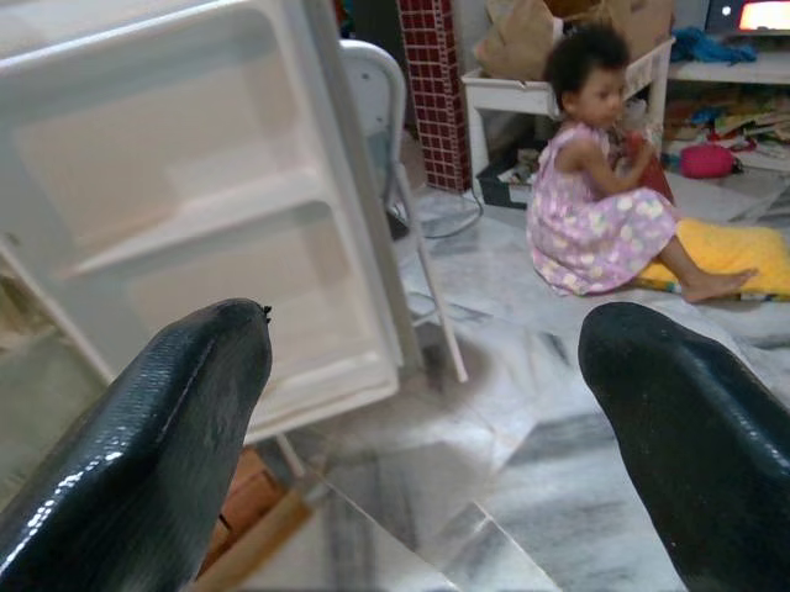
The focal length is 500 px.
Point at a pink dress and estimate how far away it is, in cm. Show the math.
Position in the image: (590, 243)
Edge pixels: (539, 169), (637, 274)
Apparent span = sqrt((637 - 539)^2 + (274 - 169)^2) = 144 px
True span ≈ 36.4 cm
Distance = focal length * true span / apparent span = 500 * 36.4 / 144 = 126.4 cm
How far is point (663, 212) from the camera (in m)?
1.143
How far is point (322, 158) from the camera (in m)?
0.554
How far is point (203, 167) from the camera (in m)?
0.560
